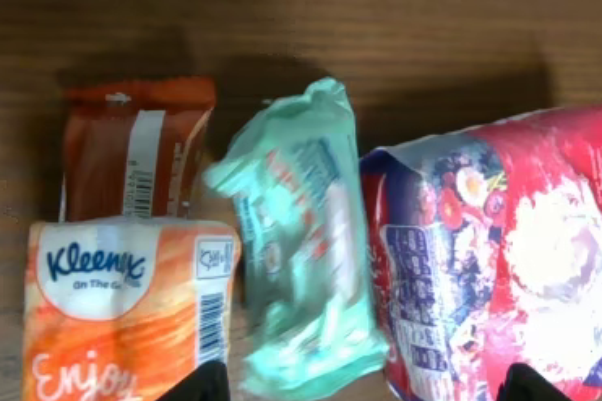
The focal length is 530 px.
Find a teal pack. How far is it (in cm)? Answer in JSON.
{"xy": [286, 174], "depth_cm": 18.1}
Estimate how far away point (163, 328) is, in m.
0.154
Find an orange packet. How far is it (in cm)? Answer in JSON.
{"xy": [127, 276], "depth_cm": 15.1}
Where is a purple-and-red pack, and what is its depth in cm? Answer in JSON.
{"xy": [503, 202], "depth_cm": 20.4}
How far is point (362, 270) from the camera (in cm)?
19.3
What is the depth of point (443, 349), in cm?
19.9
